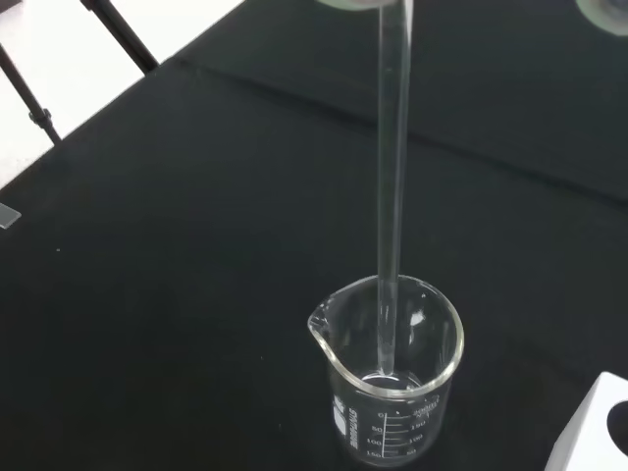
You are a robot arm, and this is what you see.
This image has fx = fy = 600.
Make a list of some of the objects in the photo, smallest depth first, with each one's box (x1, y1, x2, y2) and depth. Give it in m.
- white plastic block: [546, 372, 628, 471], 0.258 m
- glass beaker: [308, 276, 464, 467], 0.291 m
- black tripod: [0, 44, 61, 144], 1.109 m

